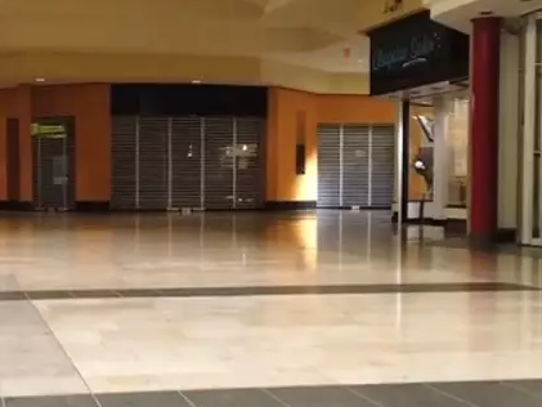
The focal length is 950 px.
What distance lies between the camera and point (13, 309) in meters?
7.10

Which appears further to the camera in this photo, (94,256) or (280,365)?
(94,256)

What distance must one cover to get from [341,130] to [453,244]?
756 inches

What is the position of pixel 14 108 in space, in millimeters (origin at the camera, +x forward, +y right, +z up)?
(31466, -8645, 3223)

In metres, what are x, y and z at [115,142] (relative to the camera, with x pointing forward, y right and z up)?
(31.01, -5.12, 2.02)

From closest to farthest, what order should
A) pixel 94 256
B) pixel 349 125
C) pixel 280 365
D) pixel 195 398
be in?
pixel 195 398 → pixel 280 365 → pixel 94 256 → pixel 349 125

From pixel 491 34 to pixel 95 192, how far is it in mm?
18491

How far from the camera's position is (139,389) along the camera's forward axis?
446cm

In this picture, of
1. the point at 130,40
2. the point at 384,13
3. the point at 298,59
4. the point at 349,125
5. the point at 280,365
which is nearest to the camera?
the point at 280,365

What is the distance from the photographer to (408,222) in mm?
23007

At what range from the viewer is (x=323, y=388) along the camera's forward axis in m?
4.61

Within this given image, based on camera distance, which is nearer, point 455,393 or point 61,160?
point 455,393

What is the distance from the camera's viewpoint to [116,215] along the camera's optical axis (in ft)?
92.2

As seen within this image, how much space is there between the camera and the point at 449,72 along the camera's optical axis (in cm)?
1725

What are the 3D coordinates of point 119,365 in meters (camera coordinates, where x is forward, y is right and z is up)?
(5.04, -0.81, -0.87)

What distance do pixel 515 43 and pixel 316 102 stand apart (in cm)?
1882

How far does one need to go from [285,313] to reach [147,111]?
2454cm

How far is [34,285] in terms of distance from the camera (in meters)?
8.84

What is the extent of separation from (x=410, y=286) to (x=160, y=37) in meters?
17.2

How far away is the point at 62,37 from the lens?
24.1 meters

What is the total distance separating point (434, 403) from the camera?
4.35 meters

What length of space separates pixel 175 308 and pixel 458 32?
11168 millimetres

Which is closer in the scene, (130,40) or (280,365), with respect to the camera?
(280,365)
